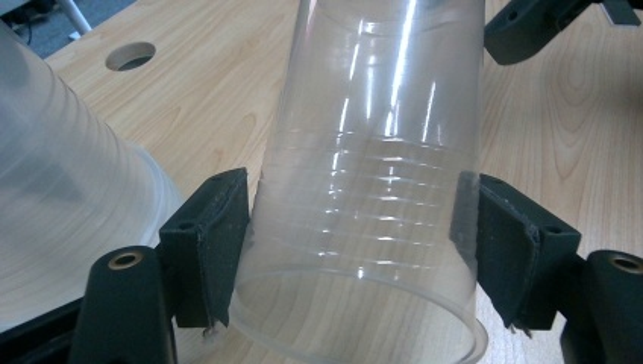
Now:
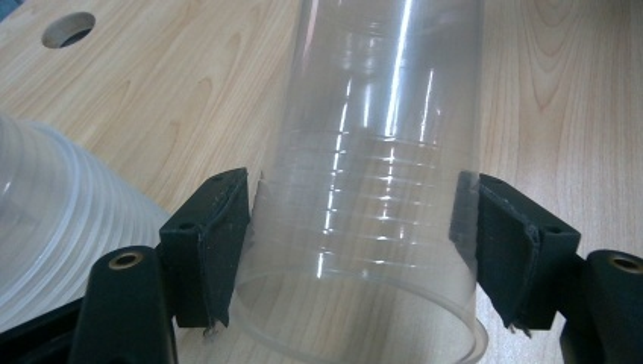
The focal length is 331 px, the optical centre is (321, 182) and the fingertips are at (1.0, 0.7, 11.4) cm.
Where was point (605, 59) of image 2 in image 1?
[623, 141]
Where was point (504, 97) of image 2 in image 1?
[527, 165]
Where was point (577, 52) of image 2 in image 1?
[596, 131]
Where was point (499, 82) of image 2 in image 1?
[523, 151]
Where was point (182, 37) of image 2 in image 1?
[233, 74]
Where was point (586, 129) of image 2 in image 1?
[604, 204]
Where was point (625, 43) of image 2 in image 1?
[640, 127]
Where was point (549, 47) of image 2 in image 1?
[571, 124]
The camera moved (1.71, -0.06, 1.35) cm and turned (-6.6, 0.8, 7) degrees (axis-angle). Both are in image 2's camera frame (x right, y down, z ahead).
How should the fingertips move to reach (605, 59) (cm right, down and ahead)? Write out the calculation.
Match in image 1: (623, 141)
Lens distortion: small
Without the rotation = (623, 141) rotated by (6.6, -0.8, -7) degrees = (613, 65)
Shift in x = 613 - 605 = 8 px, too small to triangulate
Depth ≈ 20.7 cm
Right of the camera ≈ 18.0 cm
Down from the camera ≈ -7.8 cm
Offset = (right, down, depth) - fingertips = (18.0, -7.8, 20.7) - (1.0, 0.7, 11.4) = (17.0, -8.5, 9.3) cm
Between the fingers? no
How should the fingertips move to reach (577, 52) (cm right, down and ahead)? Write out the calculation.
Match in image 1: (596, 131)
Lens distortion: small
Without the rotation = (596, 131) rotated by (6.6, -0.8, -7) degrees = (586, 58)
Shift in x = 586 - 577 = 9 px, too small to triangulate
Depth ≈ 21.2 cm
Right of the camera ≈ 16.6 cm
Down from the camera ≈ -8.5 cm
Offset = (right, down, depth) - fingertips = (16.6, -8.5, 21.2) - (1.0, 0.7, 11.4) = (15.6, -9.2, 9.8) cm
Between the fingers? no
